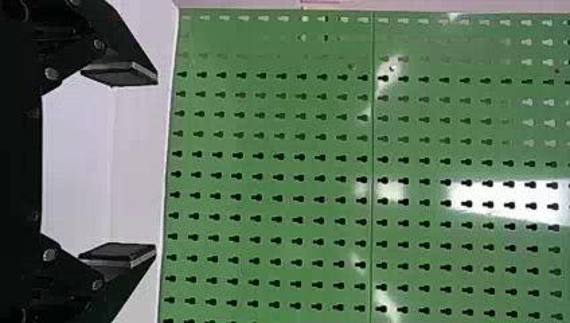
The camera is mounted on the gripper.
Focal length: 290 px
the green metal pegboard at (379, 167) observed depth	698 mm
